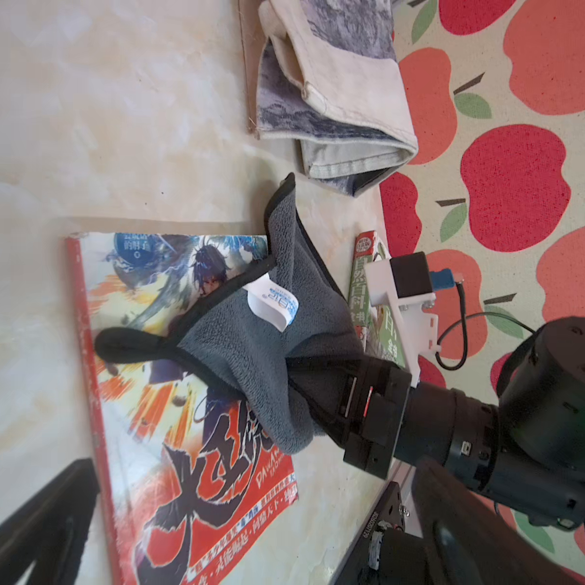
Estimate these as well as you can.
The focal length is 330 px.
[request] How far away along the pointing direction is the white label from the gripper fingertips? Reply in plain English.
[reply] 149 millimeters in the pointing direction.
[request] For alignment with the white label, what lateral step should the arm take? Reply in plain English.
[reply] 14 millimeters to the right.
